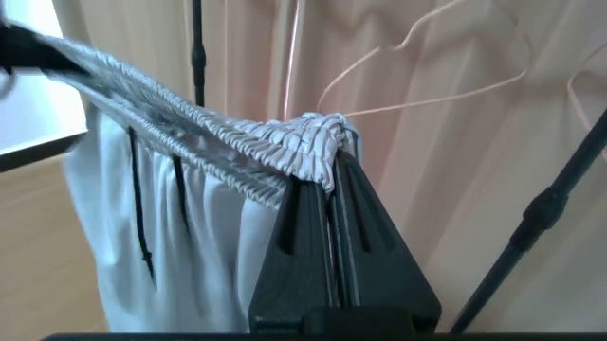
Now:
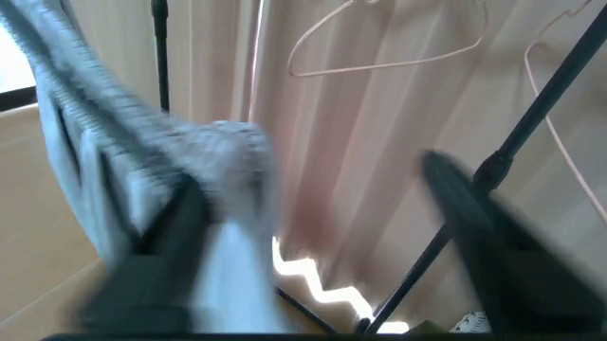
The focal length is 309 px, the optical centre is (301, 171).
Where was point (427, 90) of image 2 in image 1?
[462, 124]
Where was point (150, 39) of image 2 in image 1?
[189, 87]
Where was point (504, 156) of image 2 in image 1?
[557, 193]
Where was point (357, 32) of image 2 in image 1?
[386, 71]
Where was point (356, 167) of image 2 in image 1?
[391, 203]
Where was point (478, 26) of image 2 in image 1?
[513, 58]
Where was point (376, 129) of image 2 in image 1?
[410, 164]
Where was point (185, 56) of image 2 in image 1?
[221, 101]
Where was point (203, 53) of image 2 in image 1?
[237, 97]
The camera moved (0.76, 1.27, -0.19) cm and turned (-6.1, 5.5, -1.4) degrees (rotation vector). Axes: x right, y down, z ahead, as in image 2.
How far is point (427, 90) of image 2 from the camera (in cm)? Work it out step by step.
In image 1: (462, 124)
Lens distortion: small
Without the rotation = (462, 124) rotated by (6.1, -5.5, 1.4) degrees = (430, 96)
Disparity in y = 96 − 90 = 6 px, too small to triangulate
Estimated depth ≈ 61.3 cm
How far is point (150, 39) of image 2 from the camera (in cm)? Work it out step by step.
In image 1: (189, 87)
Lens distortion: small
Without the rotation = (189, 87) rotated by (6.1, -5.5, 1.4) degrees = (152, 43)
Disparity in y = 43 − 39 = 4 px, too small to triangulate
Estimated depth ≈ 84.0 cm
